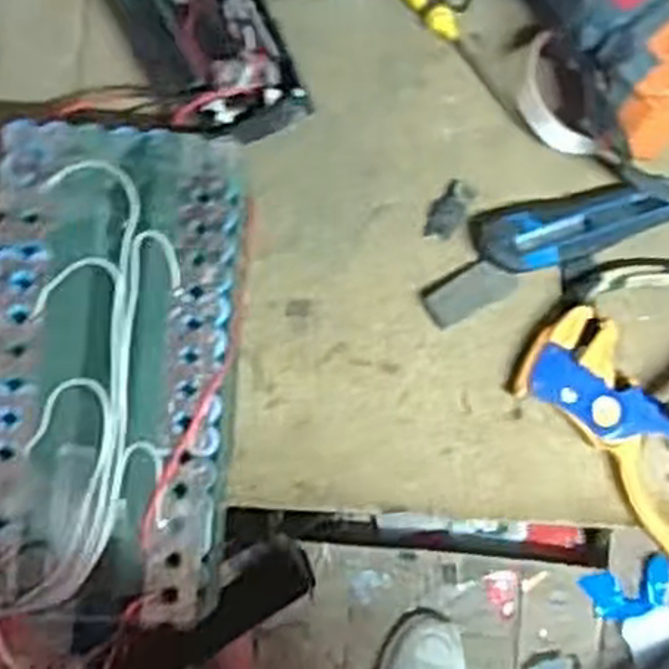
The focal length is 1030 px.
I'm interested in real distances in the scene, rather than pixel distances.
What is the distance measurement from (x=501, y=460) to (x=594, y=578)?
29.69 inches

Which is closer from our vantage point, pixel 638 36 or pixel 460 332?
pixel 638 36

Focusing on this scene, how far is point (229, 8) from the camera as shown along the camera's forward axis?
0.65 m

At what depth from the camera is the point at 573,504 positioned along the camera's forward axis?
25.49 inches

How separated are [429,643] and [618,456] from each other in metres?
0.73

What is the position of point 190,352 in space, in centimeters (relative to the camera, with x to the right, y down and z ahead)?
(-7.8, 1.0, 59.0)

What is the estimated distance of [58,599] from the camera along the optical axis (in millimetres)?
575

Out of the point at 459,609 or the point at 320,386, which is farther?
the point at 459,609

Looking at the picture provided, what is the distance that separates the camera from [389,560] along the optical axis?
133.6 cm

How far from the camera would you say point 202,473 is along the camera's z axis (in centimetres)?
58.1

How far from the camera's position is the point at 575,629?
1.33 m

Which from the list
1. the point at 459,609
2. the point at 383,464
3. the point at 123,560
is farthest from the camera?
the point at 459,609

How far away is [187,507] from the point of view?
0.58m

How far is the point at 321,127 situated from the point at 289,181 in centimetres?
4.2

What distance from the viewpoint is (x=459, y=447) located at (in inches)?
25.54

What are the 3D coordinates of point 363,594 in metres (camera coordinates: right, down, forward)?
(0.039, 0.334, 1.336)

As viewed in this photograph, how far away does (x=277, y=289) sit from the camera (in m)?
0.66

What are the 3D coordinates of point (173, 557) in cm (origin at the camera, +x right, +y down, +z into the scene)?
(-8.5, 12.0, 57.6)

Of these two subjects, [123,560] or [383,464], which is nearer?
[123,560]

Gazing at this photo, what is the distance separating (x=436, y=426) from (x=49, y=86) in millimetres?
328

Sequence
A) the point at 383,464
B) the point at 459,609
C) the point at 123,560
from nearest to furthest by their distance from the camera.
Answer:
the point at 123,560
the point at 383,464
the point at 459,609

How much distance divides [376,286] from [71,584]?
0.25m

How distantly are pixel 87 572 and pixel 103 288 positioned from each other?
153 mm
